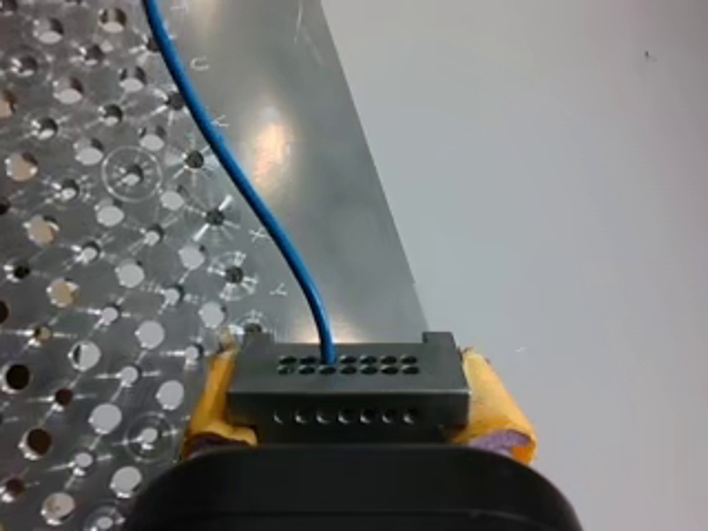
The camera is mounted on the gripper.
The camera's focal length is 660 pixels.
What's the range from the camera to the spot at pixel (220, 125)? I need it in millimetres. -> 222
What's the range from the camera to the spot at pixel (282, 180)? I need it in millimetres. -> 227
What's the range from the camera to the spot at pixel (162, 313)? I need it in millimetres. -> 208
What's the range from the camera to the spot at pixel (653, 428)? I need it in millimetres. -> 997
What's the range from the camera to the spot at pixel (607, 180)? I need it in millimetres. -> 1045
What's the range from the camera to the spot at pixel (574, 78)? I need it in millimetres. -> 1056
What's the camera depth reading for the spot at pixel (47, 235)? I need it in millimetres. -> 200
